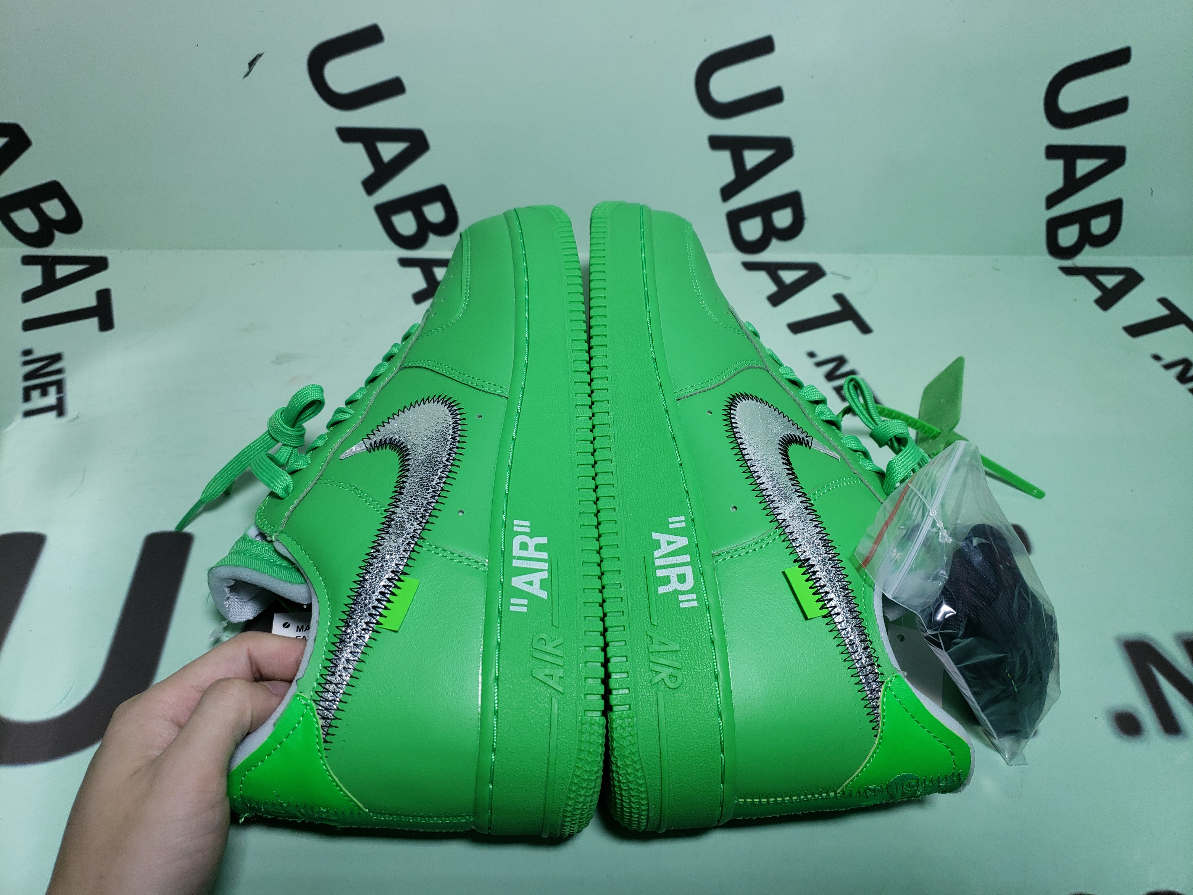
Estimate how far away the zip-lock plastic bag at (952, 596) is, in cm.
36.1
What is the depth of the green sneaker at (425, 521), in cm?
38.5
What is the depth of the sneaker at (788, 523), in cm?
39.1
